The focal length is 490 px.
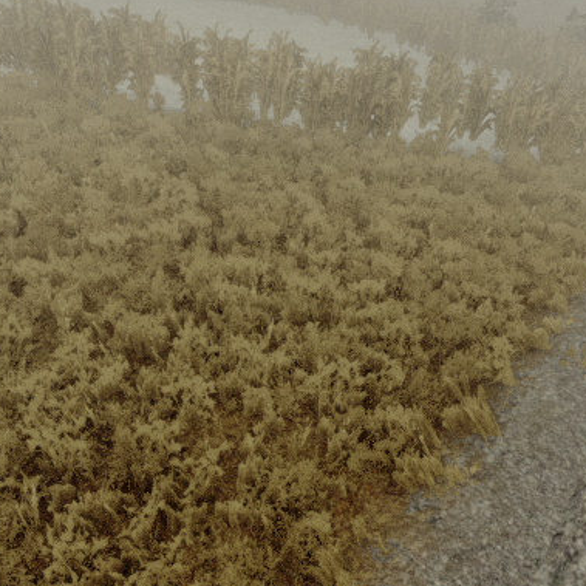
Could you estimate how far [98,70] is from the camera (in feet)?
44.3

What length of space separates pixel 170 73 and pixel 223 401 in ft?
42.2

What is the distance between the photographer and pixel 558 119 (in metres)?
12.6

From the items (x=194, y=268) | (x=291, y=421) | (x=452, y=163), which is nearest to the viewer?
(x=291, y=421)

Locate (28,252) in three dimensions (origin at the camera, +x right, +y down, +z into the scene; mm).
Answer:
(-3835, -579, 7780)

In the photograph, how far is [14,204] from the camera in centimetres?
859

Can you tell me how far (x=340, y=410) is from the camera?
19.2 ft

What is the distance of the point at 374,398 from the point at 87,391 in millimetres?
3343

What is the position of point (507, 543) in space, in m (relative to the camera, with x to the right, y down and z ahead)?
(1.98, 2.31, 4.32)

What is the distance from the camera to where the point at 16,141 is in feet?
35.7

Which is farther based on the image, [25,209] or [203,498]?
[25,209]

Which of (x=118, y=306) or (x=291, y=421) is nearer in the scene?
(x=291, y=421)

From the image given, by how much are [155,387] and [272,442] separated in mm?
1510

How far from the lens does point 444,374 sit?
6.41 m

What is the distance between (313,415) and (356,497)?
118cm

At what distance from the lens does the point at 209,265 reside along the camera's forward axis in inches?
315

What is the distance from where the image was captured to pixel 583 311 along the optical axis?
738 cm

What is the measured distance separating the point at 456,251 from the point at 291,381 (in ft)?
13.1

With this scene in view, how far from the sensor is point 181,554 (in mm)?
4340

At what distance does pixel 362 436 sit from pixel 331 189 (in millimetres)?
5814

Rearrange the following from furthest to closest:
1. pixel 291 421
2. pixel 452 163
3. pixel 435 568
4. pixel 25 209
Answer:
pixel 452 163, pixel 25 209, pixel 291 421, pixel 435 568

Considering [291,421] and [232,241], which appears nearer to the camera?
[291,421]

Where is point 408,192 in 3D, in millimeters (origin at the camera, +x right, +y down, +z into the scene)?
(2398, -2044, 9940)
